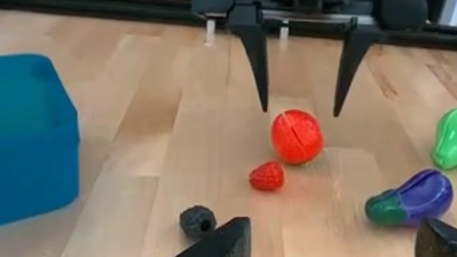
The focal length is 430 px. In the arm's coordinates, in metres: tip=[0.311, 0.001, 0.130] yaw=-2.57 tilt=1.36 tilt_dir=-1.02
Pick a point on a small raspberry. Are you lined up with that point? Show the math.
Small raspberry: at (266, 176)
Going straight down, the gripper lands: below the picture
Error right in the picture ≈ -0.017 m
Error up in the picture ≈ 0.194 m
Picture right, in the arm's axes = (cos(yaw), sin(yaw)) = (cos(-2.57), sin(-2.57)) = (-0.841, -0.541)
Picture up, in the arm's axes = (-sin(yaw), cos(yaw)) = (0.541, -0.841)
Move = error right × picture right + error up × picture up = -0.017 × (-0.841, -0.541) + 0.194 × (0.541, -0.841) = (0.119, -0.154) m
Goal = tip + move = (0.311, 0.001) + (0.119, -0.154) = (0.430, -0.153) m
Length of the move = √(0.119² + (-0.154)²) = 0.195 m
Lined up (within 0.02 m)? 0.195 ≥ 0.02, so no
